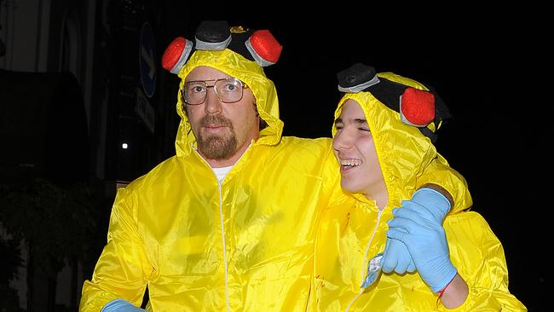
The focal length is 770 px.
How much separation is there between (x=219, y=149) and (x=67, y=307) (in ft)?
19.8

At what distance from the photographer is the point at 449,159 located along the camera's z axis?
11445 mm

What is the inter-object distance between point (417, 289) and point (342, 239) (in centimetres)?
37

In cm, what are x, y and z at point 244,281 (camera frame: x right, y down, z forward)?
(-14, 52, 320)

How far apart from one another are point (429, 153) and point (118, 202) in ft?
4.53

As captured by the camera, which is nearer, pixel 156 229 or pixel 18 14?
pixel 156 229

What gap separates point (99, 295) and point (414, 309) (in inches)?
51.0

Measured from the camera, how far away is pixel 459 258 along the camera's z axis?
2.90 meters

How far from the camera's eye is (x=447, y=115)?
3.26 meters

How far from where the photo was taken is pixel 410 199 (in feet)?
9.52

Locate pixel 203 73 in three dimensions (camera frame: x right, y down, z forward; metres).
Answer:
(-0.34, -0.38, 3.55)

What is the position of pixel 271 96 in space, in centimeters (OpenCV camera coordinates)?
(-3, -28, 368)

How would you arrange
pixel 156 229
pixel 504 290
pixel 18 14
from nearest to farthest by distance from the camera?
1. pixel 504 290
2. pixel 156 229
3. pixel 18 14

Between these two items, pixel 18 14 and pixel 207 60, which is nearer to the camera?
pixel 207 60

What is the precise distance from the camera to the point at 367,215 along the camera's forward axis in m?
3.16

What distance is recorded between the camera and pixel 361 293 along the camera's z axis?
2992mm

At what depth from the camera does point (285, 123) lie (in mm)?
13234

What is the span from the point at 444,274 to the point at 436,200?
10.8 inches

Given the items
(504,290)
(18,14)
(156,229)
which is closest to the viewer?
(504,290)

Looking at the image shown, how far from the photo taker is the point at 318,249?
10.5 ft

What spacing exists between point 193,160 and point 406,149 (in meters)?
1.01

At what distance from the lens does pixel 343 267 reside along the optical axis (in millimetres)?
3082
